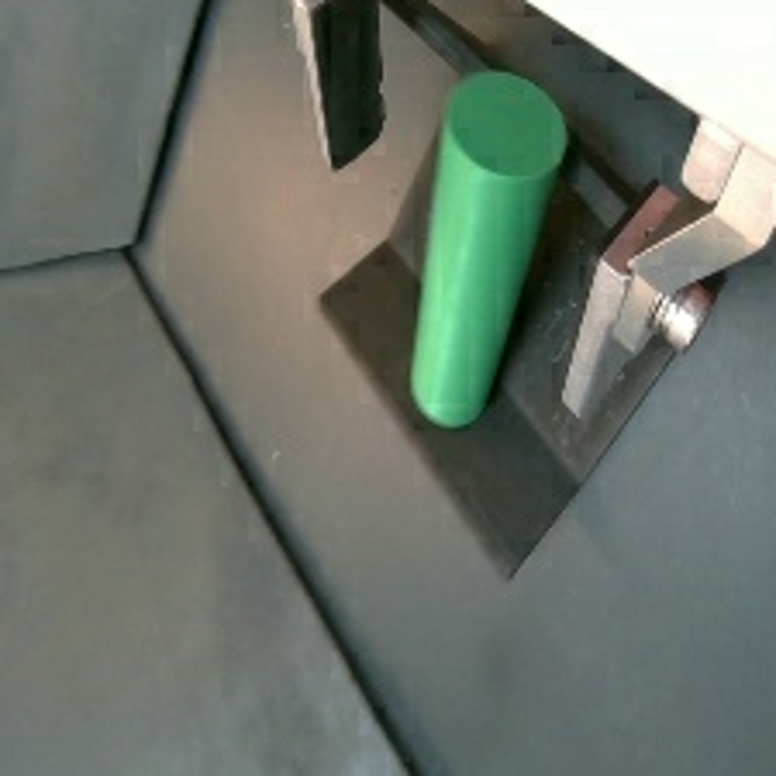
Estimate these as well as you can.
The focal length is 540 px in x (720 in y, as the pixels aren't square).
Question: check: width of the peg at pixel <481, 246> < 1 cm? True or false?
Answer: false

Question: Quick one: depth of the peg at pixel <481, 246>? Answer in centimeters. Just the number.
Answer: 15

